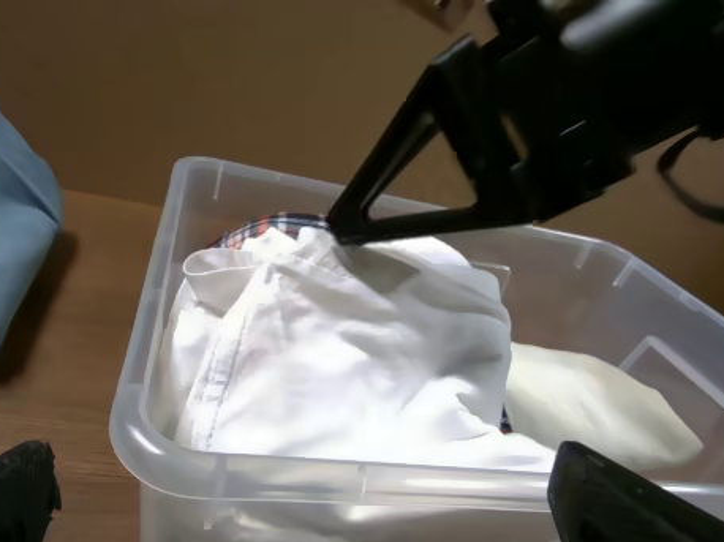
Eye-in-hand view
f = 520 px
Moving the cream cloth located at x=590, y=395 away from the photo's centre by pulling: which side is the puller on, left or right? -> right
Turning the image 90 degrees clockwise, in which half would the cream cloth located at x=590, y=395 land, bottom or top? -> bottom
